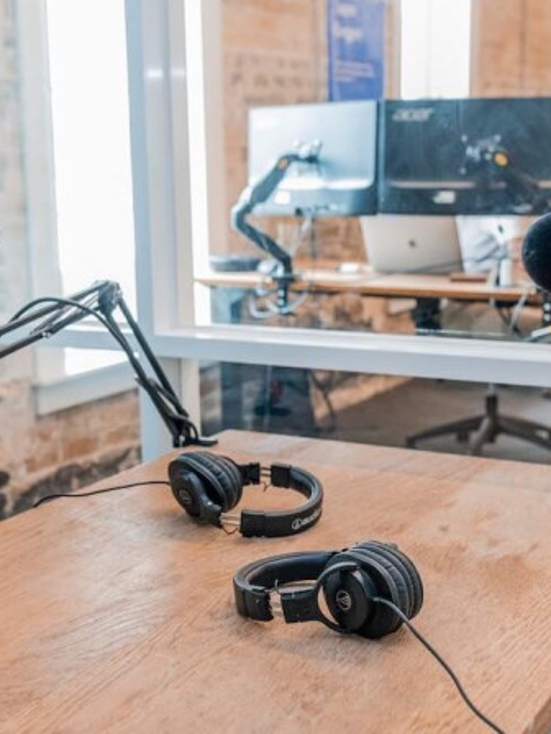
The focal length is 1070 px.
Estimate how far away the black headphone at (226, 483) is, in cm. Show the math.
Edges: (169, 485), (322, 509)
True size across the view ≈ 20.8 cm
Size in the image = √((322 - 169)² + (509 - 485)²) = 155 px
Distance = focal length · true size / size in the image = 1070 · 20.8 / 155 = 143.6 cm
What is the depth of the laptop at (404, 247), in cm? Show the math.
Edges: (363, 244), (459, 244)
True size across the view ≈ 34.9 cm
Size in the image = 459 - 363 = 96 px
Distance = focal length · true size / size in the image = 1070 · 34.9 / 96 = 389.0 cm
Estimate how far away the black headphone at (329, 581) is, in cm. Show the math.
Edges: (236, 611), (422, 583)
True size across the view ≈ 19.0 cm
Size in the image = √((422 - 236)² + (611 - 583)²) = 188 px
Distance = focal length · true size / size in the image = 1070 · 19.0 / 188 = 108.1 cm
